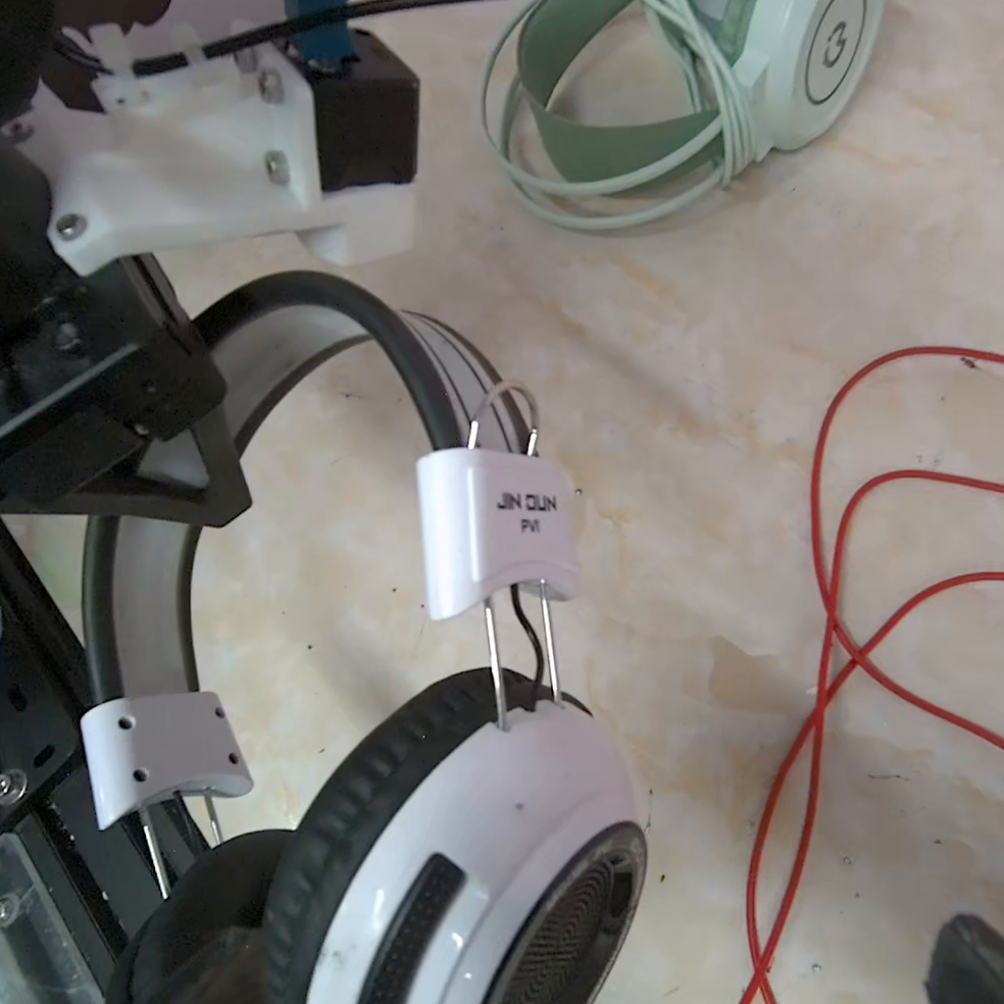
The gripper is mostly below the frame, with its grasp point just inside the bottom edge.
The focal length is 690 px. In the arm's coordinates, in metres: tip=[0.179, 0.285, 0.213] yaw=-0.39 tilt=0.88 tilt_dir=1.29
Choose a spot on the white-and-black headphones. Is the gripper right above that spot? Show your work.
White-and-black headphones: at (485, 917)
Spot straight below the gripper: (634, 922)
Gap right in the image ≈ -0.025 m
Gap up in the image ≈ 0.003 m
Image right, in the arm's axes = (cos(yaw), sin(yaw)) = (cos(-0.39), sin(-0.39)) = (0.925, -0.380)
Image up, in the arm's axes = (-sin(yaw), cos(yaw)) = (0.380, 0.925)
Move = gap right · image right + gap up · image up = -0.025 · (0.925, -0.380) + 0.003 · (0.380, 0.925) = (-0.022, 0.012) m
New position = tip + move = (0.179, 0.285) + (-0.022, 0.012) = (0.157, 0.297) m
Length of the move = √((-0.022)² + 0.012²) = 0.025 m
Lined up (within 0.02 m)? 0.025 ≥ 0.02, so no
